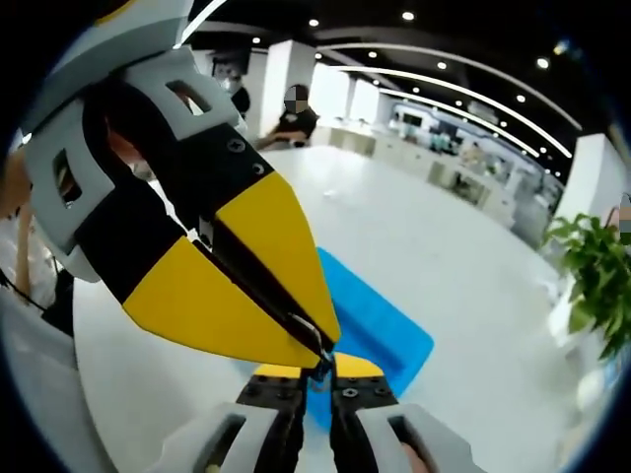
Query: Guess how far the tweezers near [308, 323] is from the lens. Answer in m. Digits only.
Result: 0.051
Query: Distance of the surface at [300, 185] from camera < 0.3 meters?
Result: No.
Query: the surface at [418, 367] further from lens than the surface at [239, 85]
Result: No.
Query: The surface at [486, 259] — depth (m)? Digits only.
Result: 0.394
